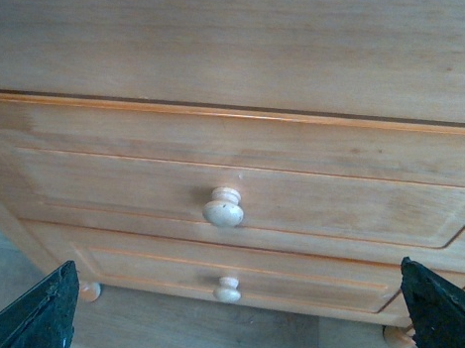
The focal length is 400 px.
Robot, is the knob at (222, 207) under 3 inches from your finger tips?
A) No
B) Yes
A)
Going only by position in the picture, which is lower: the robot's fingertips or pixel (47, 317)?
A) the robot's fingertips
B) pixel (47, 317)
B)
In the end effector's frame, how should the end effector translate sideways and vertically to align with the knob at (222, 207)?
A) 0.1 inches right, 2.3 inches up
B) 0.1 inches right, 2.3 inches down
B)
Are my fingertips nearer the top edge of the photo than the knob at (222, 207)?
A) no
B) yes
A)
